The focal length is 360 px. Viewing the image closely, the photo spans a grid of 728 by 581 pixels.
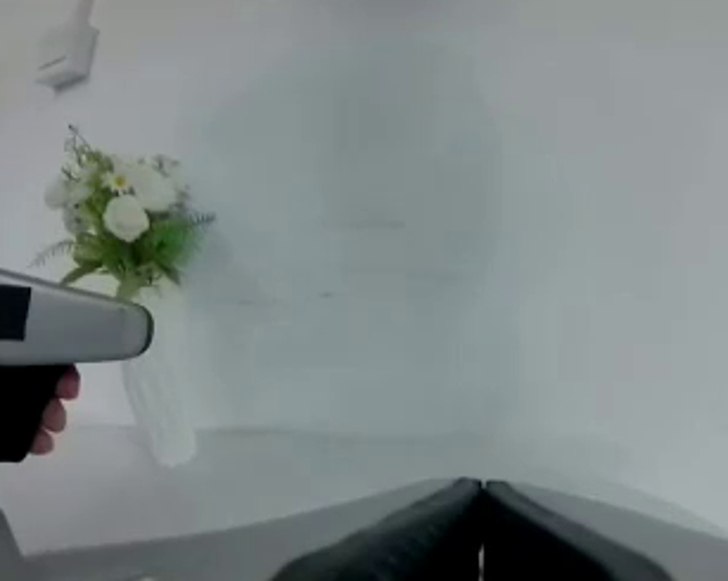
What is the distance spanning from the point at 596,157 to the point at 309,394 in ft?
1.629

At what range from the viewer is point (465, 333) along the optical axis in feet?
1.438

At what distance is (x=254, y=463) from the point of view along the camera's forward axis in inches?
16.37

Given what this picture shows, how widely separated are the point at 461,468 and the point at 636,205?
41.3cm

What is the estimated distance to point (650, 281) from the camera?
38.6 cm

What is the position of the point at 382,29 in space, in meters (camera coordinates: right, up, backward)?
(0.004, 0.337, -0.419)

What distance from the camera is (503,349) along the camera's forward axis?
0.432 m

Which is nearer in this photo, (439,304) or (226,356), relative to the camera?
(439,304)

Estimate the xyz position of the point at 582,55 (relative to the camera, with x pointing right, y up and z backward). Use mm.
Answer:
(270, 330, -374)

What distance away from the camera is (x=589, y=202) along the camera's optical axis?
15.47 inches

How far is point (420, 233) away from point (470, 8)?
12.40 inches

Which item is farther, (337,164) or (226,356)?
(226,356)

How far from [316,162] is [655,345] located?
531mm

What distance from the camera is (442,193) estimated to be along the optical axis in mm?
427

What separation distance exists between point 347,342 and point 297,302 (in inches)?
3.19

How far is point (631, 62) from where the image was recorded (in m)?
0.360

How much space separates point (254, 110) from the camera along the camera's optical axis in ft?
1.499

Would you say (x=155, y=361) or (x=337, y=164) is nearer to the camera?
(x=155, y=361)

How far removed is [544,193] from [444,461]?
352 millimetres

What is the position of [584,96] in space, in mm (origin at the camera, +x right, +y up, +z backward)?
(273, 269, -380)

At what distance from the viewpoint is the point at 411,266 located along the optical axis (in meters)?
0.442
